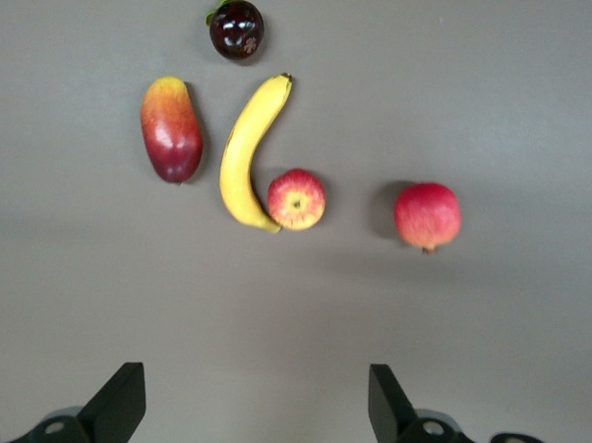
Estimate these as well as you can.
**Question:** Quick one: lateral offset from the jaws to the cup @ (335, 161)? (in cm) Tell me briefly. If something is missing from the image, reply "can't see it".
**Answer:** can't see it

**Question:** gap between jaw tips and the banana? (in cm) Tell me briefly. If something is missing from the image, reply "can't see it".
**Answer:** The Euclidean distance from the gripper fingertips to the banana is 33.1 cm.

